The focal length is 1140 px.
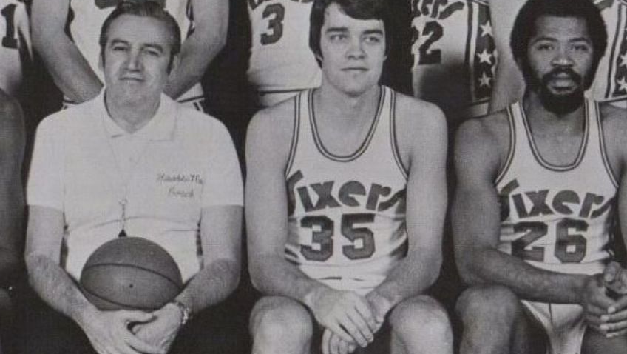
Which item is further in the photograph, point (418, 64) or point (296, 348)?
point (418, 64)

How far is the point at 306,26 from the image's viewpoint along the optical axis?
98.5 inches

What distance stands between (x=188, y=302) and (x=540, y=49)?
2.98 feet

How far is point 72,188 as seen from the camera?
226 centimetres

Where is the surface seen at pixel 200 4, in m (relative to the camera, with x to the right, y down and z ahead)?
(-0.25, -0.37, 2.45)

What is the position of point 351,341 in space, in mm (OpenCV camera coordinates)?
(68, 302, 2124)

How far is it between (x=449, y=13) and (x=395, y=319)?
75 centimetres

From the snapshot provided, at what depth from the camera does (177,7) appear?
95.5 inches

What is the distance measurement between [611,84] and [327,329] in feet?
2.95

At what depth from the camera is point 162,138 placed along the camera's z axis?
7.58 ft

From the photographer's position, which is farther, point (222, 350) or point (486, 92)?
point (486, 92)

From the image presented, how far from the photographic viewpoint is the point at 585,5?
2.46m

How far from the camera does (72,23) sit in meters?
2.44

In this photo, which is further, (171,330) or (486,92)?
(486,92)

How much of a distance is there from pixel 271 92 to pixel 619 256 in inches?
31.8

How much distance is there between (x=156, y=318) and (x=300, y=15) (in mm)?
781

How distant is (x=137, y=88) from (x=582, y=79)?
3.02ft

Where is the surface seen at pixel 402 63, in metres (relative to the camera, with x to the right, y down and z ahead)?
(0.20, -0.25, 2.55)

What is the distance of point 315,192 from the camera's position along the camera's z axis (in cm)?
232

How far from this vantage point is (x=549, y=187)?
2.38m

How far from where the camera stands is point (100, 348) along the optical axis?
2.08 m
